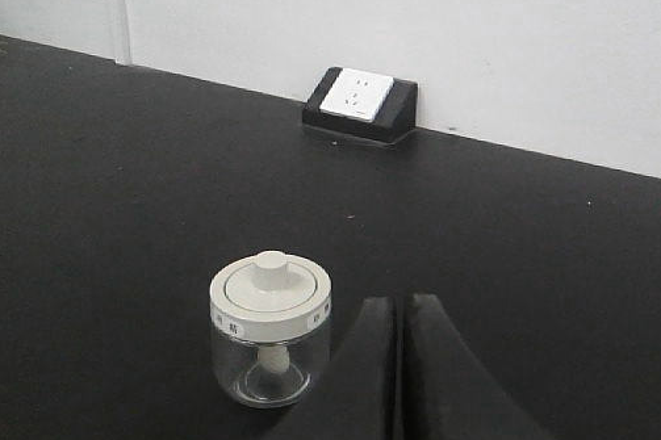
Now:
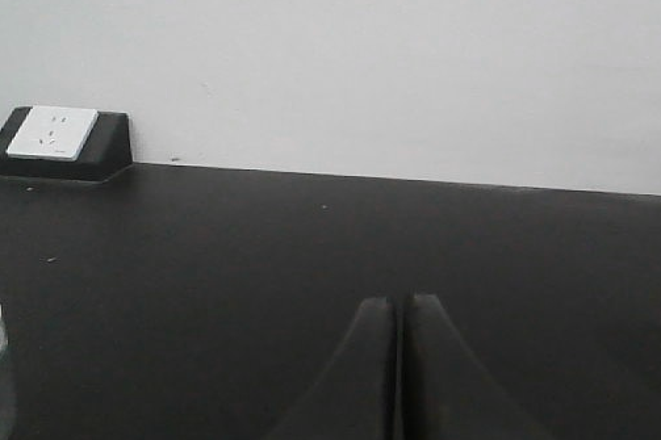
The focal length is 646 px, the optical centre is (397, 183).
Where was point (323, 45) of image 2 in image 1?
[616, 33]
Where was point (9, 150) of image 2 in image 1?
[322, 106]
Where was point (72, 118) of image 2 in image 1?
[373, 83]
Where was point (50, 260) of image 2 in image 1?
[350, 217]
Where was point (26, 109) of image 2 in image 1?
[338, 70]
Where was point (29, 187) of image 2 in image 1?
[334, 141]
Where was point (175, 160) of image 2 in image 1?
[452, 130]
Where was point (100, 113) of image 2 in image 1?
[395, 81]
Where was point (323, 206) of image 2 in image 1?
[590, 201]
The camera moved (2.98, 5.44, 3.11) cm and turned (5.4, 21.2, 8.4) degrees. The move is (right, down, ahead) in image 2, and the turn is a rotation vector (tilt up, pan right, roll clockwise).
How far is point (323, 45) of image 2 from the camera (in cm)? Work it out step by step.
Same point in image 1: (616, 33)
Lens distortion: small
Without the rotation = (616, 33) rotated by (-5.4, -21.2, -8.4) degrees = (350, 91)
Shift in y = 91 - 45 = 46 px
Pixels from centre = 91 - 183 = -92 px
Depth = (focal length * move down - pixels from centre * move ahead) / shift = (646 * 5.44 - (-92) * 3.11) / 46 = (3514.24 - (-286.12)) / 46 = 3800.36 / 46 = 82.6 cm
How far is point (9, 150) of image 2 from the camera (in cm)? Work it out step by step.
Same point in image 1: (322, 106)
Lens distortion: small
Without the rotation = (322, 106) rotated by (-5.4, -21.2, -8.4) degrees = (51, 194)
Shift in y = 194 - 150 = 44 px
Pixels from centre = 194 - 183 = 11 px
Depth = (focal length * move down - pixels from centre * move ahead) / shift = (646 * 5.44 - 11 * 3.11) / 44 = (3514.24 - 34.21) / 44 = 3480.03 / 44 = 79.1 cm
